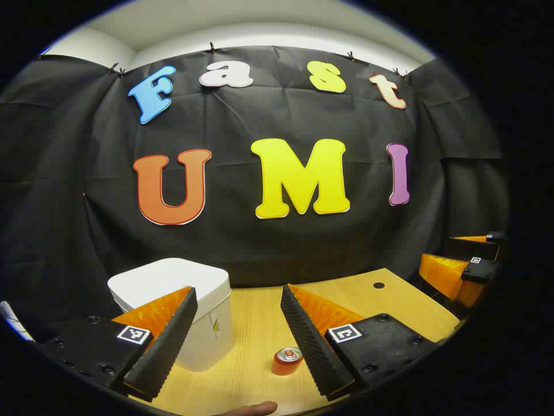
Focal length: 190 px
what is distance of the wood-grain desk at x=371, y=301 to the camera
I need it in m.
0.548
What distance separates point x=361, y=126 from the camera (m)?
0.644
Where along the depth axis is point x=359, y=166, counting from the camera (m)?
0.663
